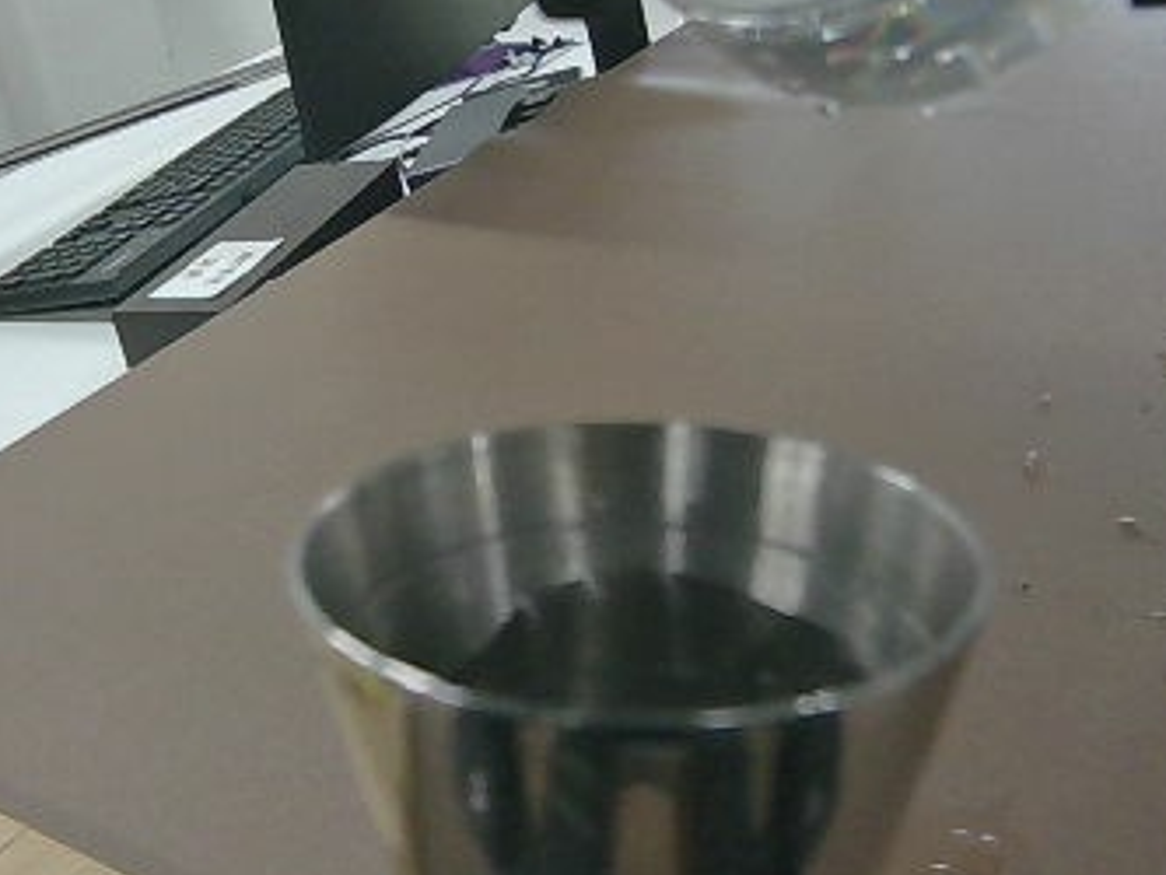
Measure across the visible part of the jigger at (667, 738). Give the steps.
Actual span ≈ 4.0 cm
Endpoints: (348, 738), (929, 738)
Span in pixels = 929 − 348 = 581 px
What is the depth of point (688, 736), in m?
0.101
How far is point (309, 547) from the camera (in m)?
0.118
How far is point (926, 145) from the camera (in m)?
0.834
